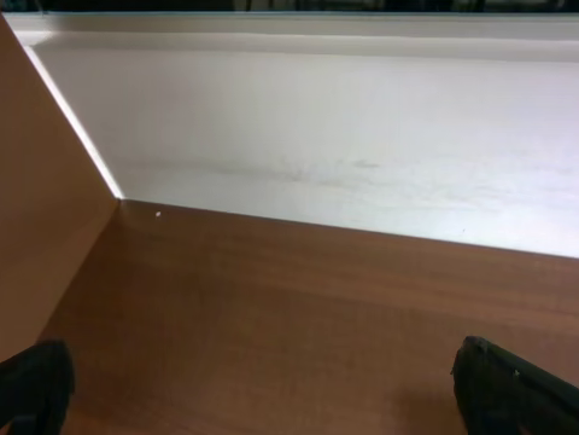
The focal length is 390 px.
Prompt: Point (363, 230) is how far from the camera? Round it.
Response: 78 cm.

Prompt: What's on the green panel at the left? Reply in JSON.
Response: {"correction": "The panel at the left is brown, not green", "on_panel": "no objects visible"}

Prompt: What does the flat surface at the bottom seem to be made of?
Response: Wood or wood-look laminate

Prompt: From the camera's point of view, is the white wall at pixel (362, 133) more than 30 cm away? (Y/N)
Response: Y.

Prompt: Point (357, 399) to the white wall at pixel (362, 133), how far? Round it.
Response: 40 cm.

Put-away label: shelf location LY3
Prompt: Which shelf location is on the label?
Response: LY3

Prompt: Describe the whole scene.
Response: The camera looks at a brown surface with a wood-like look, which meets a pale white panel behind it. A brown panel stands along the left side, and dark gripper fingers show at the lower left and lower right corners. Nothing is held between the fingers.

